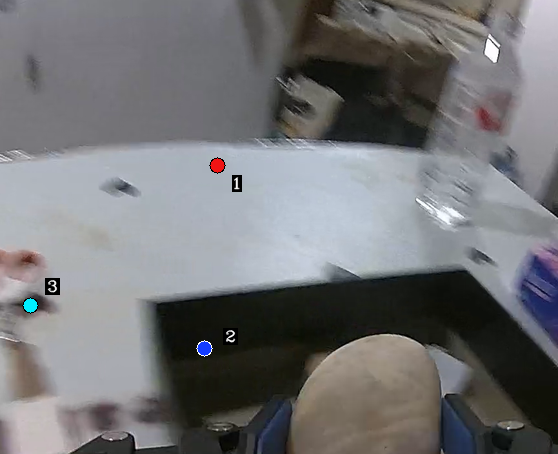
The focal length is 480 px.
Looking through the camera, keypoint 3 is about 30.0 cm away.
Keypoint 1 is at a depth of 51.7 cm.
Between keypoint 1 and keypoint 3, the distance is 26.8 cm.
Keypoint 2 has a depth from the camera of 24.7 cm.
